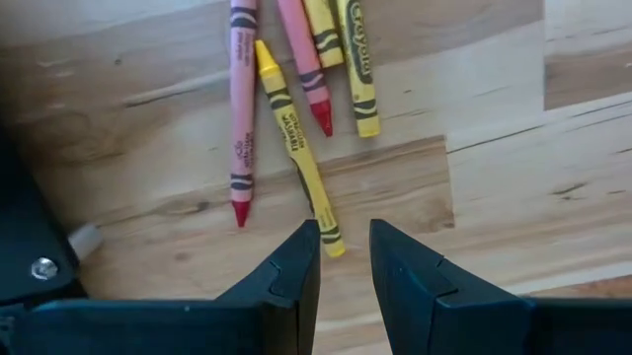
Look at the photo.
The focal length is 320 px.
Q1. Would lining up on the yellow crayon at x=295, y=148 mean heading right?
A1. no

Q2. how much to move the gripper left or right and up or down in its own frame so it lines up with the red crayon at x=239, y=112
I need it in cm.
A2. left by 4.0 cm, up by 3.8 cm

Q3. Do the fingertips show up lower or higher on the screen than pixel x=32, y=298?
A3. higher

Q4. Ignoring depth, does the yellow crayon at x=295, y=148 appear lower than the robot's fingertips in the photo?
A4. no

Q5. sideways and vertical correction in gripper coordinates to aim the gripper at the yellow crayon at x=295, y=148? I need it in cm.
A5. left by 1.9 cm, up by 2.4 cm

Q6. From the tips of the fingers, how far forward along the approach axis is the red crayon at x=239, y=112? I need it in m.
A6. 0.026 m

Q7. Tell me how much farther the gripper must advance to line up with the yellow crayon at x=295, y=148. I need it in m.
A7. 0.025 m

